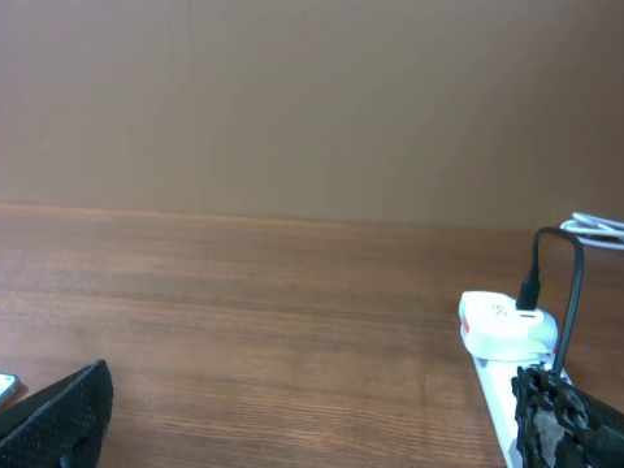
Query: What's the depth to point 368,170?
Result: 60.2 centimeters
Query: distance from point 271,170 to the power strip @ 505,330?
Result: 39.5 centimeters
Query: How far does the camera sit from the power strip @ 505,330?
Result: 32.8 centimeters
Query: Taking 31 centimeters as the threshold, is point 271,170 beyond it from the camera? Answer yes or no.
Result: yes
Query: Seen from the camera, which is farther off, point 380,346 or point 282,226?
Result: point 282,226
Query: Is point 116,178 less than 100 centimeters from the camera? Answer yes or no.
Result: yes
